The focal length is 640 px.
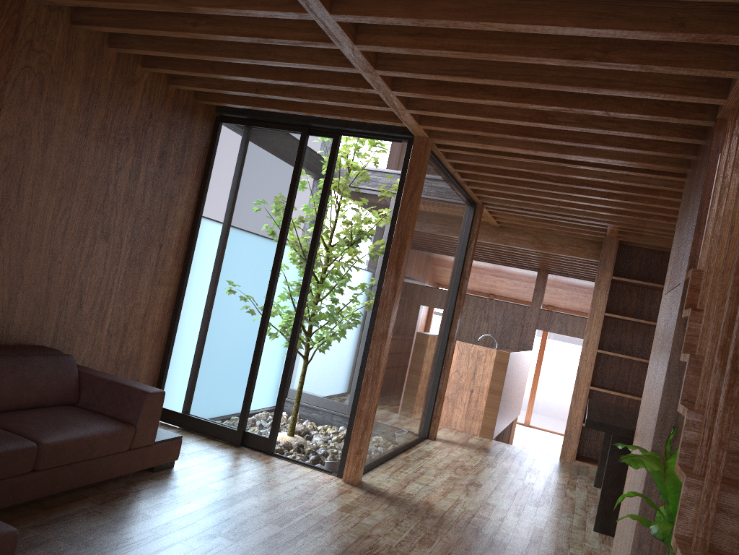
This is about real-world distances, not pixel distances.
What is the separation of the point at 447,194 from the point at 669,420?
2.82 meters

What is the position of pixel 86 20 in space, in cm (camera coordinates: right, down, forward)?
(-156, -138, 339)

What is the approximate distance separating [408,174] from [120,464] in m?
2.41

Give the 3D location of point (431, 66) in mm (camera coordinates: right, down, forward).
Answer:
(247, -1023, 3048)

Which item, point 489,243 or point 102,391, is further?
point 489,243

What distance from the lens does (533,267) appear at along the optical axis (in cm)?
921

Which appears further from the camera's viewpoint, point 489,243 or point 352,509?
point 489,243

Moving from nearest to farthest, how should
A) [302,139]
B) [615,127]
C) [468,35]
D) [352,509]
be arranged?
[468,35] < [615,127] < [352,509] < [302,139]

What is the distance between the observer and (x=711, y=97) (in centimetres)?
264

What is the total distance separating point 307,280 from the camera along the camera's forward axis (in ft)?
14.5

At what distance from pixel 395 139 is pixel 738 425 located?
2885mm

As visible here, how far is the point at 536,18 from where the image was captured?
2339 mm

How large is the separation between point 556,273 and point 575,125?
5977mm

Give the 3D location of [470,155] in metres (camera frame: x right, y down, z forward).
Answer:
(0.65, -0.90, 4.59)

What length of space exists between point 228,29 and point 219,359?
2.32 metres

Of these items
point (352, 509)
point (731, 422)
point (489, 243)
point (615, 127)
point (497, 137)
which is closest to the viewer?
point (731, 422)

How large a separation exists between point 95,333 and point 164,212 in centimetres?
94

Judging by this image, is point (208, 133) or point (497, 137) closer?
point (497, 137)

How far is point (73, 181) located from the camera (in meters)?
3.62

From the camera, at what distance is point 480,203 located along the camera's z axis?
6108 millimetres

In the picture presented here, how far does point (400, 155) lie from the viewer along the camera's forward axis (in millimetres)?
6479

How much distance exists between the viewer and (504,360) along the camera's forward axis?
6775 millimetres

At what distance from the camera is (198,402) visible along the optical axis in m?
4.57
